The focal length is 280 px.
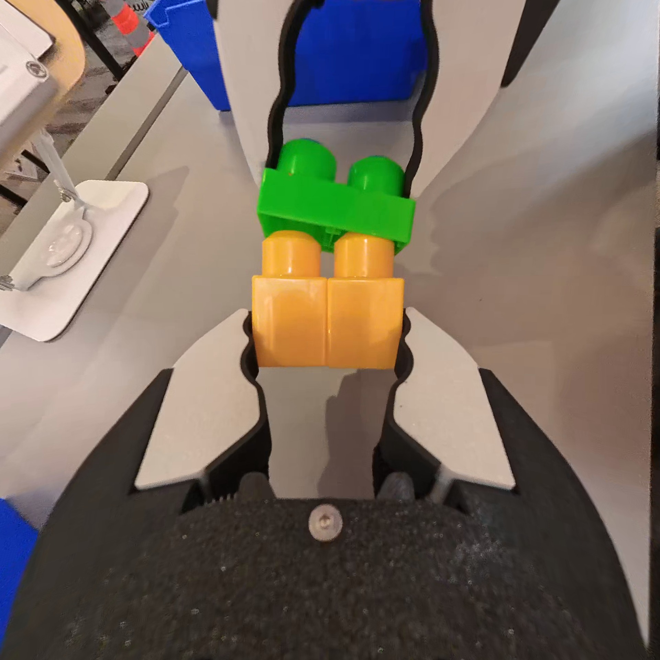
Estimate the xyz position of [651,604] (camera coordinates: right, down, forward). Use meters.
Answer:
(0.202, 0.172, 0.174)

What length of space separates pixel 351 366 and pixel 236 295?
175 millimetres

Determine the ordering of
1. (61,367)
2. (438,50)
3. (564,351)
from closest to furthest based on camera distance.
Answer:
(438,50), (564,351), (61,367)

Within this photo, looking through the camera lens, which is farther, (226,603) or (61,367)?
(61,367)

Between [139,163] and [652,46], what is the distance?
1.829 ft

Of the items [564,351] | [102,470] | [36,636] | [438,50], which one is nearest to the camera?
[36,636]

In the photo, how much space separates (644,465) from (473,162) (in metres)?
0.235

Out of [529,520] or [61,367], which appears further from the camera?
[61,367]

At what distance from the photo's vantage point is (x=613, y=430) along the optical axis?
14.9 centimetres

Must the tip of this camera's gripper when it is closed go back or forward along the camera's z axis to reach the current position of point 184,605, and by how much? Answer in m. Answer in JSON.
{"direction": "back", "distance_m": 0.103}

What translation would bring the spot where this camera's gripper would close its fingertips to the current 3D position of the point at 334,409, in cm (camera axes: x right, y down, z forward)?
(0.4, 6.5, 5.1)

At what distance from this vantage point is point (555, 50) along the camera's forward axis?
25.4 centimetres

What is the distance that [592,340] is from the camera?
166 mm

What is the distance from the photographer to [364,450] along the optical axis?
0.179 m

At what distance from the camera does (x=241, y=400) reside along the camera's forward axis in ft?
0.255

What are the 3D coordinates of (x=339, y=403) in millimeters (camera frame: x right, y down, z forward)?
(7, 52, 194)

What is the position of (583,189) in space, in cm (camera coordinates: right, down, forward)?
(18.3, -10.2, 20.1)

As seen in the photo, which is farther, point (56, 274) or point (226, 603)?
point (56, 274)

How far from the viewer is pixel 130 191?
14.29 inches

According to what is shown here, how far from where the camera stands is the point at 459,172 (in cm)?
23.6

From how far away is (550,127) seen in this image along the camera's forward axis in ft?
0.742

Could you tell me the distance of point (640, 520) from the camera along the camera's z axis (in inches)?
5.28

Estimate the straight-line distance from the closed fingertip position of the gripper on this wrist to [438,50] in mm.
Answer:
103

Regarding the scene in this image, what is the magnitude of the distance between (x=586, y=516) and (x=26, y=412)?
0.420 meters

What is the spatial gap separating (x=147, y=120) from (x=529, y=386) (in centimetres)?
59.9

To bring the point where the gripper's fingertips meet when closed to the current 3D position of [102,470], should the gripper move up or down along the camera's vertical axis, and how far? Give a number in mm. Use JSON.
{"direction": "down", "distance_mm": 40}

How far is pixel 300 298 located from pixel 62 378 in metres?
0.315
